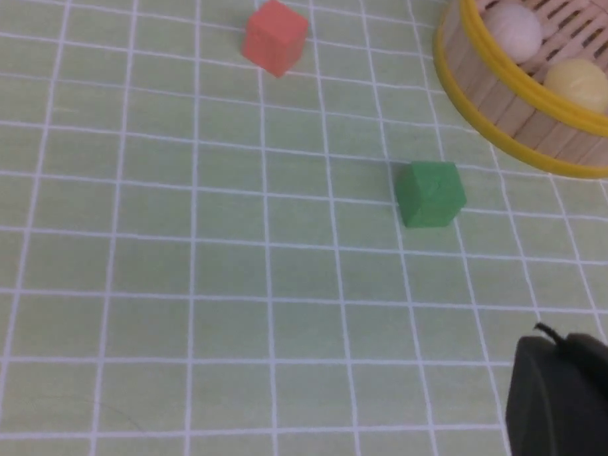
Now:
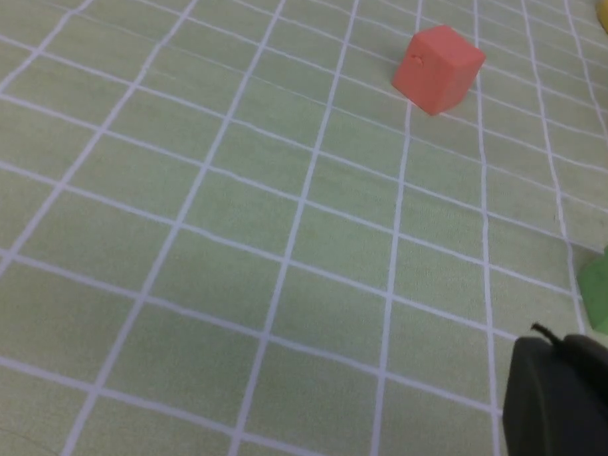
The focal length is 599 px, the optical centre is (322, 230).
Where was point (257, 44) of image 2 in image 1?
[126, 50]
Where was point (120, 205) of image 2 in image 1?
[72, 232]
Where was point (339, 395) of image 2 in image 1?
[245, 320]
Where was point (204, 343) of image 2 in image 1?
[156, 312]
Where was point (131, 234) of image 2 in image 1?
[86, 252]
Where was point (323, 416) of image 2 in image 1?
[237, 335]
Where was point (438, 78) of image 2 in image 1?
[276, 52]
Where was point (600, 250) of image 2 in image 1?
[410, 162]
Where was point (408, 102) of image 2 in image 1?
[258, 69]
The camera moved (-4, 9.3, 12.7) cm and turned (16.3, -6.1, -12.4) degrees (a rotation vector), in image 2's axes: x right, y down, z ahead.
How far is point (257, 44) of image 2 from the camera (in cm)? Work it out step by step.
In image 1: (126, 50)
Lens distortion: small
Corrected for the turn = (126, 50) rotated by (-16.3, 6.1, 12.4) degrees = (224, 199)
Shift in y = 199 - 44 = 155 px
Pixels from centre = 199 - 230 = -31 px
Depth = (focal length · move down - pixels from centre · move ahead) / shift = (599 · 9.3 - (-31) · 12.7) / 155 = (5570.7 - (-393.7)) / 155 = 5964.4 / 155 = 38.5 cm
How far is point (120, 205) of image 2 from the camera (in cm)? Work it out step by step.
In image 1: (72, 232)
Lens distortion: small
Corrected for the turn = (72, 232) rotated by (-16.3, 6.1, 12.4) degrees = (125, 355)
Shift in y = 355 - 205 = 150 px
Pixels from centre = 355 - 230 = 125 px
Depth = (focal length · move down - pixels from centre · move ahead) / shift = (599 · 9.3 - 125 · 12.7) / 150 = (5570.7 - 1587.5) / 150 = 3983.2 / 150 = 26.6 cm
